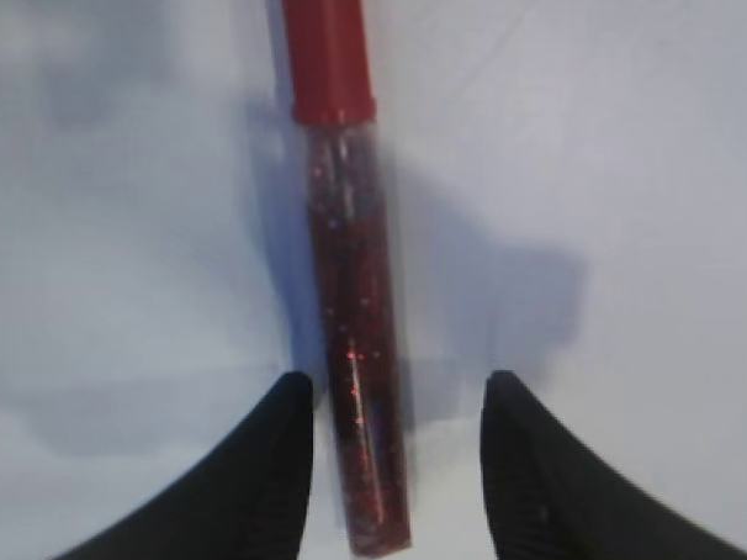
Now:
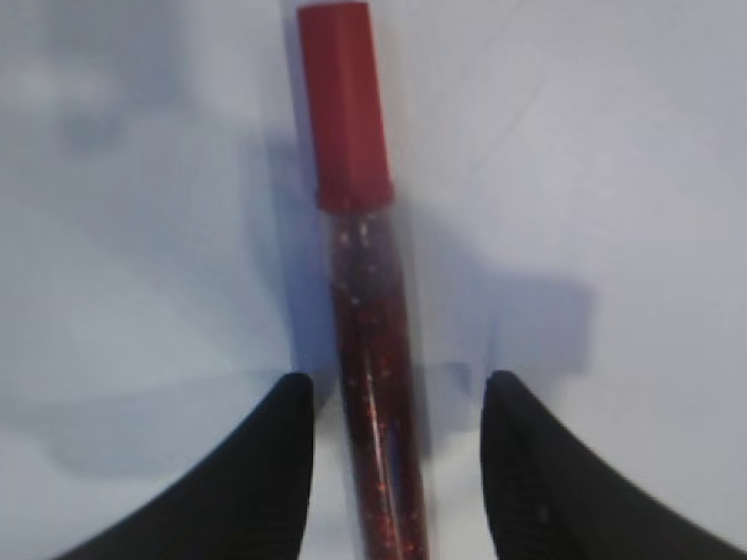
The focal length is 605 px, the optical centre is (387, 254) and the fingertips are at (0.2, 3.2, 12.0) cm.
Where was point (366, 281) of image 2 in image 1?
[345, 203]
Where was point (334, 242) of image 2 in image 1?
[311, 159]
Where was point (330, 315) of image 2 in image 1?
[310, 252]
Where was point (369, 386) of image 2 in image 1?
[347, 314]
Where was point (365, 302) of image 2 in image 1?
[343, 226]
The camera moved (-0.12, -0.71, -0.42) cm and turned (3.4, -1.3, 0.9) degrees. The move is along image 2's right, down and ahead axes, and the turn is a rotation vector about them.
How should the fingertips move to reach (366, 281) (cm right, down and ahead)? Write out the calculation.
In image 1: (345, 203)
Lens distortion: small
Without the rotation = (345, 203) rotated by (-3.4, 1.3, -0.9) degrees = (358, 240)
Disparity in y = 240 - 281 = -41 px
Pixels from centre = 240 - 254 = -14 px
Depth = (focal length * move down - pixels from centre * move ahead) / disparity = (605 * (-0.71) - (-14) * (-0.42)) / (-41) = (-429.55 - 5.88) / (-41) = -435.43 / (-41) = 10.6 cm
Right of the camera = (x - centre x) * depth / focal length = (366 - 387) * 10.6 / 605 = -0.4 cm
Down from the camera = (y - centre y) * depth / focal length = (281 - 254) * 10.6 / 605 = 0.5 cm
Offset = (right, down, depth) - fingertips = (-0.4, 0.5, 10.6) - (0.2, 3.2, 12.0) = (-0.6, -2.7, -1.4) cm
Between the fingers? no
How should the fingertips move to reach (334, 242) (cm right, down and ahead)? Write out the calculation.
In image 1: (311, 159)
Lens distortion: small
Without the rotation = (311, 159) rotated by (-3.4, 1.3, -0.9) degrees = (324, 197)
Disparity in y = 197 - 242 = -45 px
Pixels from centre = 197 - 254 = -57 px
Depth = (focal length * move down - pixels from centre * move ahead) / disparity = (605 * (-0.71) - (-57) * (-0.42)) / (-45) = (-429.55 - 23.94) / (-45) = -453.49 / (-45) = 10.1 cm
Right of the camera = (x - centre x) * depth / focal length = (334 - 387) * 10.1 / 605 = -0.9 cm
Down from the camera = (y - centre y) * depth / focal length = (242 - 254) * 10.1 / 605 = -0.2 cm
Offset = (right, down, depth) - fingertips = (-0.9, -0.2, 10.1) - (0.2, 3.2, 12.0) = (-1.1, -3.4, -1.9) cm
Between the fingers? no
